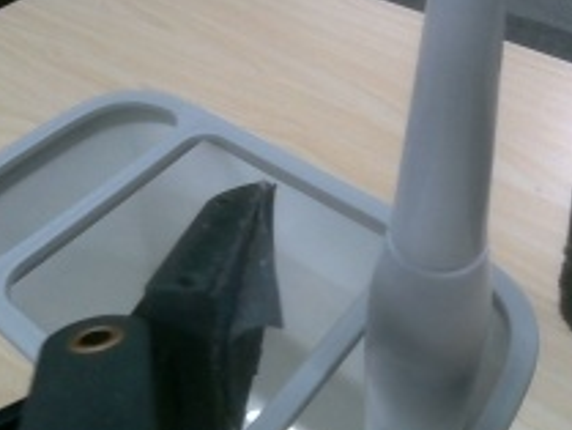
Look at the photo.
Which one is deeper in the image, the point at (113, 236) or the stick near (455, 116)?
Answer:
I think the point at (113, 236).
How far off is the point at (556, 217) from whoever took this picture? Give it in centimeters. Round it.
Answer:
Depth: 28cm.
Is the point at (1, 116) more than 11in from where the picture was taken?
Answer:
Yes
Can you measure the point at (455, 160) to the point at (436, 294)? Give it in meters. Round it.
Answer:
The distance is about 0.02m.
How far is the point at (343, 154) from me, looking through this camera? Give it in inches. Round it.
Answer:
Maybe 13in.
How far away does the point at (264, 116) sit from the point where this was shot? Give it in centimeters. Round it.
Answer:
35cm.
